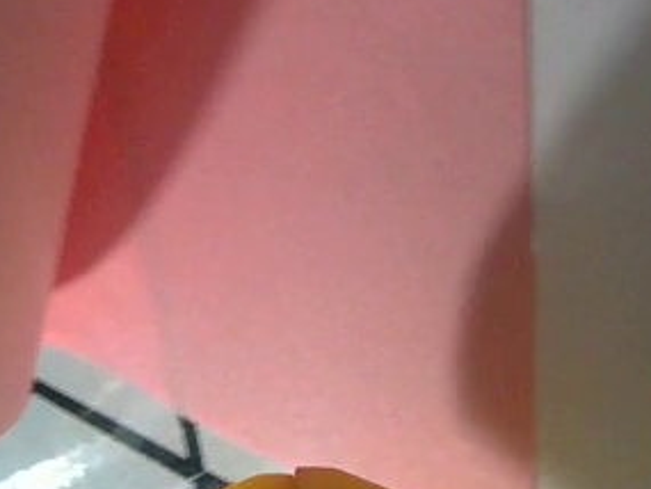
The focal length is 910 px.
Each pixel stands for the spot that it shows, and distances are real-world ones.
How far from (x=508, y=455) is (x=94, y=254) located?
0.223ft

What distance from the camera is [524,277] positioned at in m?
0.077

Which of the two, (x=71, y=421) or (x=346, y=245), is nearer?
(x=346, y=245)

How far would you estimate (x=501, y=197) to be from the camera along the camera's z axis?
0.076 m

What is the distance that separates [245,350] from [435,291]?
0.109ft

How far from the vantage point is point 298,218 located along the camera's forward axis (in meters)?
0.095

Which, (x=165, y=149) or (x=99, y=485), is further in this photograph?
(x=99, y=485)

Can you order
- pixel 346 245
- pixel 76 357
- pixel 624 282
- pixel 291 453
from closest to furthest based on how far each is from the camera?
pixel 624 282 → pixel 346 245 → pixel 291 453 → pixel 76 357

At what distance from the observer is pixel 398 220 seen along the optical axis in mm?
85

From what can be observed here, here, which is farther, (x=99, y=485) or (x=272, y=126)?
(x=99, y=485)

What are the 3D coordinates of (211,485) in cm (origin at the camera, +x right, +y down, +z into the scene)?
(-1.6, 3.4, 12.9)

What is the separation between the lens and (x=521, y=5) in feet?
0.223

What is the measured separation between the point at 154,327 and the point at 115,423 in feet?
0.089

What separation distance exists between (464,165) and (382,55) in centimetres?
1.2

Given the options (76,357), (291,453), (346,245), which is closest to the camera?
(346,245)

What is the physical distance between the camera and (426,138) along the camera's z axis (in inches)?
3.12

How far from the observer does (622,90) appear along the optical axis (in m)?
0.065

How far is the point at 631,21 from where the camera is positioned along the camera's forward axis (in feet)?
0.206

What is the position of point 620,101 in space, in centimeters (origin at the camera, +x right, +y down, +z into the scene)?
(2.1, -1.0, 6.6)

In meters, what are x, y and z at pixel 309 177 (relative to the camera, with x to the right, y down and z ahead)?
(-0.002, -0.007, 0.091)

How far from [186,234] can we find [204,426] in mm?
29

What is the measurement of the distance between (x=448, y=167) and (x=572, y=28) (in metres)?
0.017

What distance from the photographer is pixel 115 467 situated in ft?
0.490
